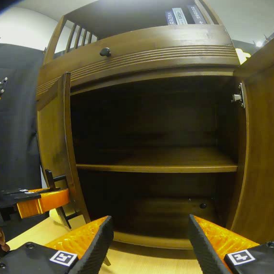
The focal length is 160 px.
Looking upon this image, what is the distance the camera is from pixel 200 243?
0.08m

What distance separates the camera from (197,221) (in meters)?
0.11

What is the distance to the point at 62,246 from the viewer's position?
0.239 feet

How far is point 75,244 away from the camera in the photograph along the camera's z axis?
0.259ft

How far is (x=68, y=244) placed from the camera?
0.08 meters

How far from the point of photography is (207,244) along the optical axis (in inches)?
2.84

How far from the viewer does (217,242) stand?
0.241ft

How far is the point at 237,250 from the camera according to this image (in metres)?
0.06

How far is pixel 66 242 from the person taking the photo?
0.08 meters
